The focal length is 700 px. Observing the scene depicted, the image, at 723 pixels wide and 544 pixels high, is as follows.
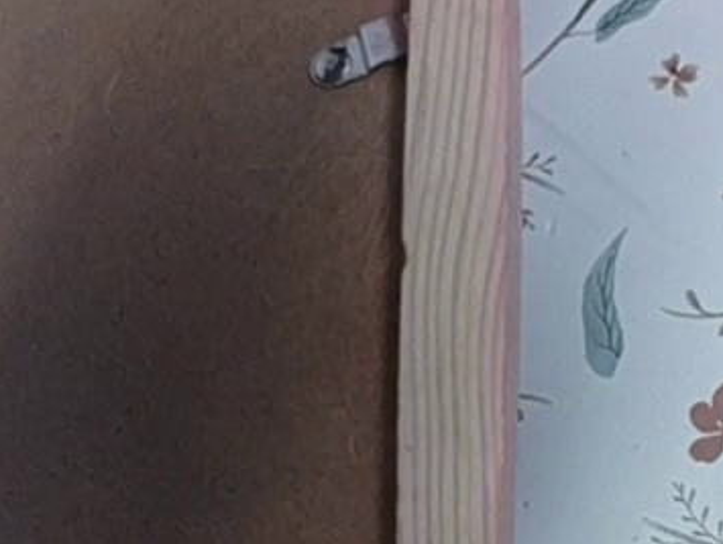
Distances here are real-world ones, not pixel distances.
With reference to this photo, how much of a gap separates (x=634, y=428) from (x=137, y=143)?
12.4 centimetres

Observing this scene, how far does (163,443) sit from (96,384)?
2.0cm

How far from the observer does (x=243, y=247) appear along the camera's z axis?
0.13 metres

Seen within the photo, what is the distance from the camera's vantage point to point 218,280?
0.442ft

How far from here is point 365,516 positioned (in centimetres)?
11.9

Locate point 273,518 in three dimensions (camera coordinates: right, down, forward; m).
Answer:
(-0.017, 0.046, 0.125)

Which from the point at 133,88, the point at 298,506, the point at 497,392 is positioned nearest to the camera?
the point at 497,392

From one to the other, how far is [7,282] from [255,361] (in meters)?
0.07

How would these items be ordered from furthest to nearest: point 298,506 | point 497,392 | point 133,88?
point 133,88, point 298,506, point 497,392

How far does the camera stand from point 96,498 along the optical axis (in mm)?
137

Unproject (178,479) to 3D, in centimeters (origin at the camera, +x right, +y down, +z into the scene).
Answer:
(-3.7, 4.1, 13.3)

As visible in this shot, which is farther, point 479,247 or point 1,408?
point 1,408

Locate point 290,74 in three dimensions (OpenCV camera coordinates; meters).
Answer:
(-0.015, -0.040, 0.136)

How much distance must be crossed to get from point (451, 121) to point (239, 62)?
6.3cm

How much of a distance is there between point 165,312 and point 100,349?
0.71 inches

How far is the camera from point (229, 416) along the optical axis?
0.430 feet

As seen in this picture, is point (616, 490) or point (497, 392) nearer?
point (497, 392)

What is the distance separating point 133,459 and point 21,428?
31 millimetres

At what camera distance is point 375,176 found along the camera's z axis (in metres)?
0.13

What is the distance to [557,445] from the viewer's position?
14.4cm

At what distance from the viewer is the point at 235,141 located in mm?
137

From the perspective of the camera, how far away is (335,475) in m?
0.12
